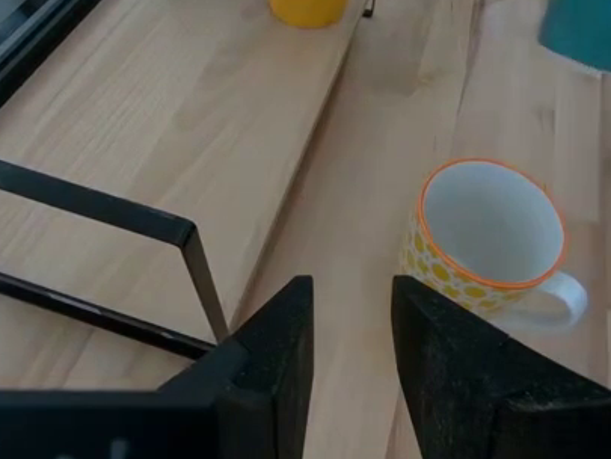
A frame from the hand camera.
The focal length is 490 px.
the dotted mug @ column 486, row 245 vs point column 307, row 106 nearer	dotted mug @ column 486, row 245
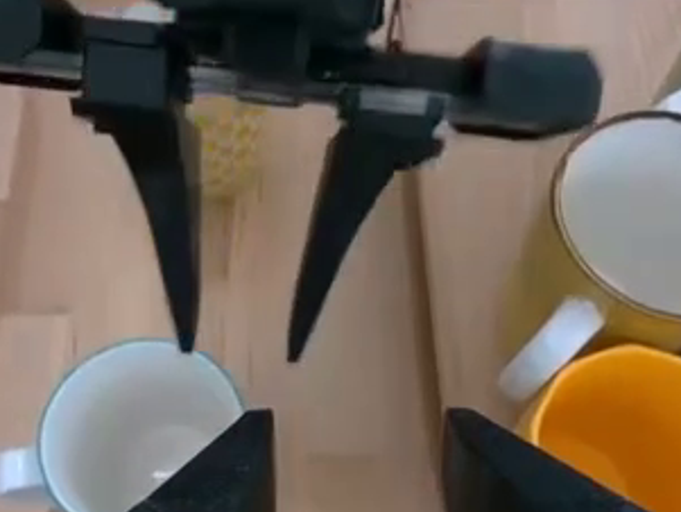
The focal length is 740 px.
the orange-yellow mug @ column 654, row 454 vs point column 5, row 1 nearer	point column 5, row 1
